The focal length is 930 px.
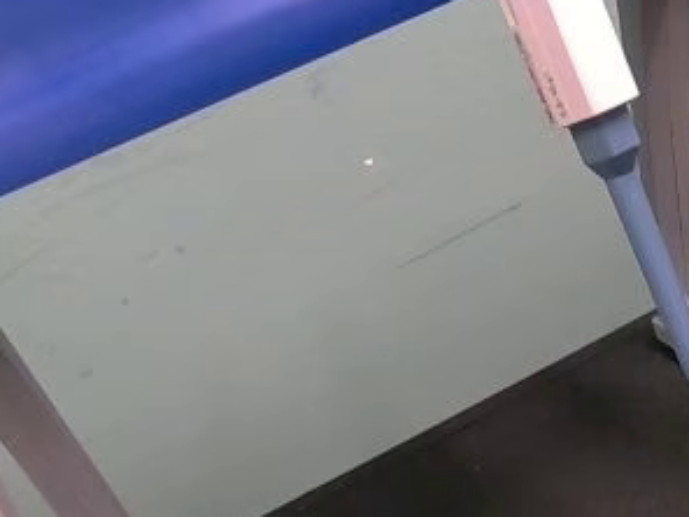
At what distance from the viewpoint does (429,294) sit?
0.708 meters

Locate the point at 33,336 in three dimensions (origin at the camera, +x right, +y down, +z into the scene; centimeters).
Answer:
(-22.1, 5.6, 66.0)

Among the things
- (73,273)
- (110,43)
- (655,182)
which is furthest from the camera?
(73,273)

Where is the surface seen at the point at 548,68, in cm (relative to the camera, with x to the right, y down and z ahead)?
(5.2, -4.8, 23.8)

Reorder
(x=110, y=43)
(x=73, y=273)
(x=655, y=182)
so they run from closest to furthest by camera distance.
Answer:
(x=110, y=43) → (x=655, y=182) → (x=73, y=273)

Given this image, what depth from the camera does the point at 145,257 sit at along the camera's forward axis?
660 mm

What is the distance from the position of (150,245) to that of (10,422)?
0.333m

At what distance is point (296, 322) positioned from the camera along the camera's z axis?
0.695 m

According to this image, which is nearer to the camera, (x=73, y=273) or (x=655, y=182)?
(x=655, y=182)

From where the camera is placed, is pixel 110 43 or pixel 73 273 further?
pixel 73 273

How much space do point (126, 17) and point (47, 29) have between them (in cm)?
2.3

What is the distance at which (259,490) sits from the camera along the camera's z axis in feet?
2.363

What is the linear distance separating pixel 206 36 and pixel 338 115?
0.398 meters

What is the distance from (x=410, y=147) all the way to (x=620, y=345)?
0.293 meters

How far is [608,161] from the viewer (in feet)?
0.783

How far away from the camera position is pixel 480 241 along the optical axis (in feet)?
2.315

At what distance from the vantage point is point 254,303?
68.4cm

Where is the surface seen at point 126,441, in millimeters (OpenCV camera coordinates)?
(-164, 138, 693)

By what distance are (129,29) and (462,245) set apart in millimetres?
466

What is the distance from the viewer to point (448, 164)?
68.7 cm

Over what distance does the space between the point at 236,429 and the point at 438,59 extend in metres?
0.314

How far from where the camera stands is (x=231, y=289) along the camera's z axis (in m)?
0.679
